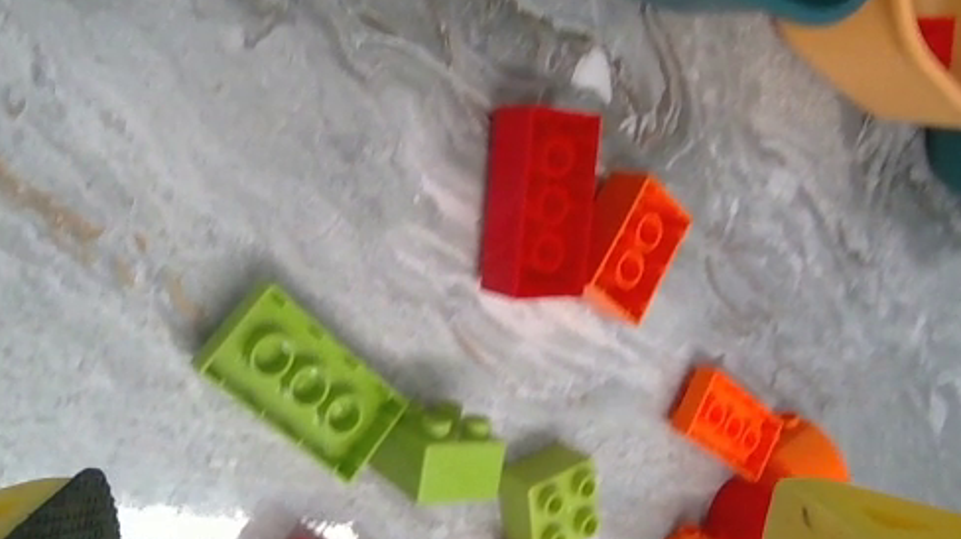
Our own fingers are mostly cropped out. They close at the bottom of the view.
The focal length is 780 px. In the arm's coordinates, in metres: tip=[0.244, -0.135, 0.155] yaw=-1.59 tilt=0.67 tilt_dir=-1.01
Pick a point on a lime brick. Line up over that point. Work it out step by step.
Lime brick: at (270, 357)
Going straight down, the gripper lands at: (144, 315)
Error right in the image ≈ 0.033 m
Error up in the image ≈ -0.014 m
Image right, in the arm's axes = (cos(yaw), sin(yaw)) = (cos(-1.59), sin(-1.59)) = (-0.019, -1.000)
Image up, in the arm's axes = (-sin(yaw), cos(yaw)) = (1.000, -0.019)
Move = error right × image right + error up × image up = 0.033 × (-0.019, -1.000) + (-0.014) × (1.000, -0.019) = (-0.015, -0.033) m
Goal = tip + move = (0.244, -0.135) + (-0.015, -0.033) = (0.229, -0.168) m
Distance to move = √((-0.015)² + (-0.033)²) = 0.036 m
Lined up before the move (within 0.02 m)? 0.036 ≥ 0.02, so no
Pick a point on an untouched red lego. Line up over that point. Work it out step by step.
Untouched red lego: at (542, 150)
Going straight down, the gripper lands at: (144, 315)
Error right in the image ≈ 0.123 m
Error up in the image ≈ 0.045 m
Image right, in the arm's axes = (cos(yaw), sin(yaw)) = (cos(-1.59), sin(-1.59)) = (-0.019, -1.000)
Image up, in the arm's axes = (-sin(yaw), cos(yaw)) = (1.000, -0.019)
Move = error right × image right + error up × image up = 0.123 × (-0.019, -1.000) + 0.045 × (1.000, -0.019) = (0.043, -0.124) m
Goal = tip + move = (0.244, -0.135) + (0.043, -0.124) = (0.287, -0.259) m
Distance to move = √(0.043² + (-0.124)²) = 0.131 m
Lined up before the move (within 0.02 m)? 0.131 ≥ 0.02, so no
